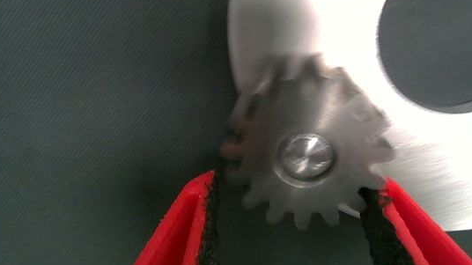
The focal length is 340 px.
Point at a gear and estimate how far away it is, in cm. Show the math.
Location: (306, 143)
Endpoints: (247, 207), (361, 92)
Size in the image = √((361 - 247)² + (207 - 92)²) = 162 px
True size ≈ 4.0 cm
Distance = focal length · true size / size in the image = 340 · 4.0 / 162 = 8.4 cm
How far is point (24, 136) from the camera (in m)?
0.130
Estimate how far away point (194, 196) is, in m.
0.082
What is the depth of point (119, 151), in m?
0.129
